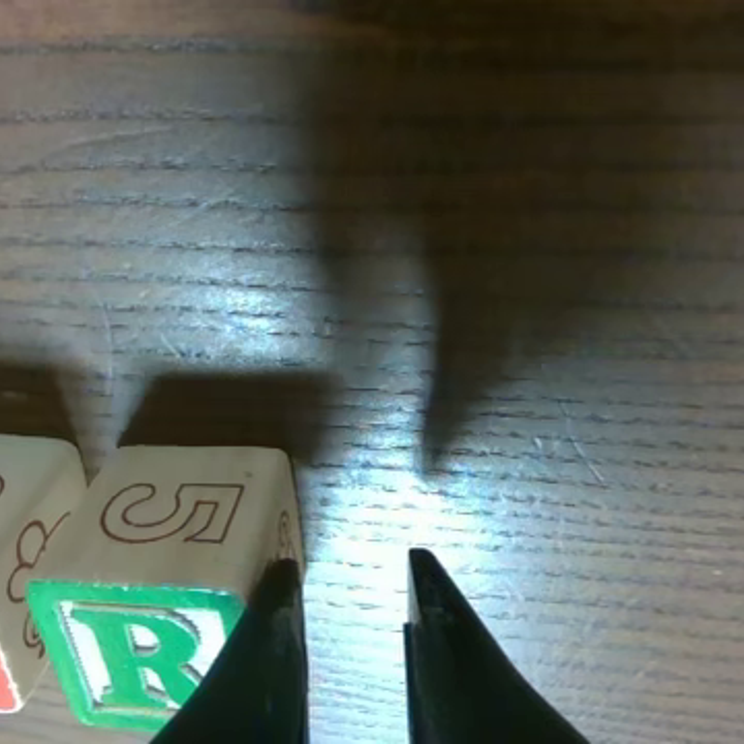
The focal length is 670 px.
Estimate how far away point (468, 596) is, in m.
0.12
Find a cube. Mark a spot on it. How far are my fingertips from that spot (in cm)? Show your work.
Where the fingertips would meet: pixel (335, 615), depth ≈ 9.5 cm
Cube: pixel (180, 530), depth ≈ 9.1 cm
Ahead = object depth - fingertip depth = 9.1 - 9.5 = -0.4 cm
Right of the fingertips ≈ -2.1 cm
Down from the fingertips ≈ -1.3 cm
Total distance = √(ahead² + right² + down²) = √((-0.4)² + (-2.1)² + (-1.3)²) = 2.5 cm
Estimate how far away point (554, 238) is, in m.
0.09
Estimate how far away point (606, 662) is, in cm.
12.0
